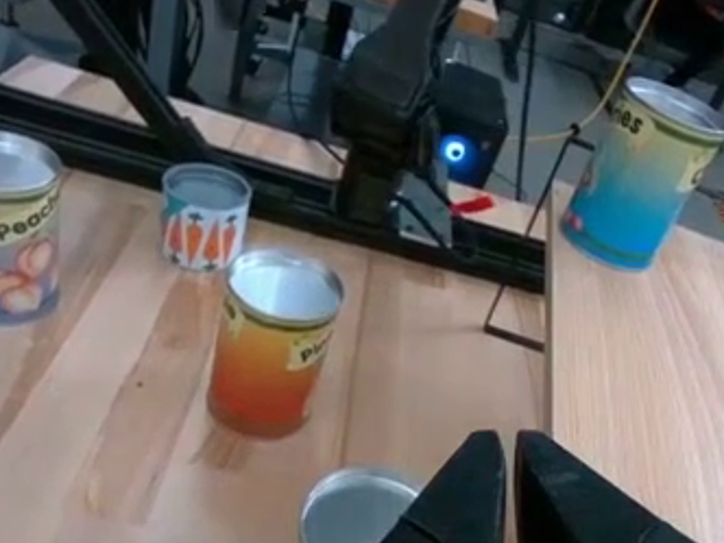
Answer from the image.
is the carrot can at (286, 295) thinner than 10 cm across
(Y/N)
Y
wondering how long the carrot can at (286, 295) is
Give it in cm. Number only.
11.3
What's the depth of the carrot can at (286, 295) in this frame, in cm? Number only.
40.1
